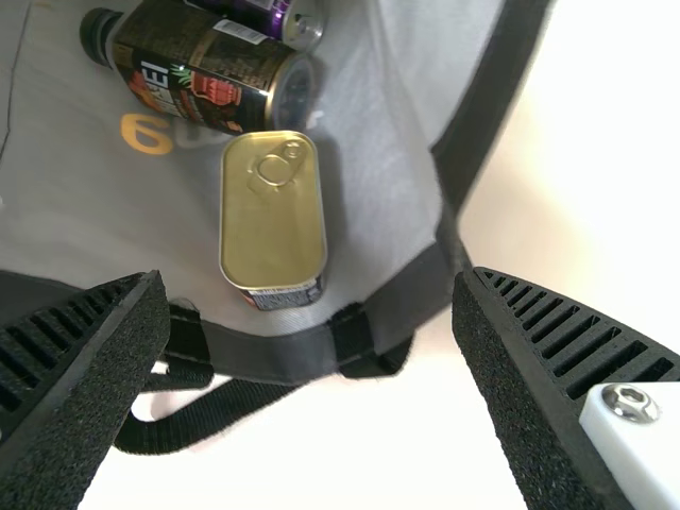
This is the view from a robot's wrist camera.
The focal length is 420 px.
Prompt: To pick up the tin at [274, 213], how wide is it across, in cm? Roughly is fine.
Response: approx. 6 centimetres

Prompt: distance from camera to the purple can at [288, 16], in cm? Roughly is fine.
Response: approx. 28 centimetres

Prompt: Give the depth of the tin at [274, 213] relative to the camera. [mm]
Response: approx. 233 millimetres

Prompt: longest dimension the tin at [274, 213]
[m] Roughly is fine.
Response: approx. 0.11 metres

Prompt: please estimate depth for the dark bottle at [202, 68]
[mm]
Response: approx. 256 millimetres

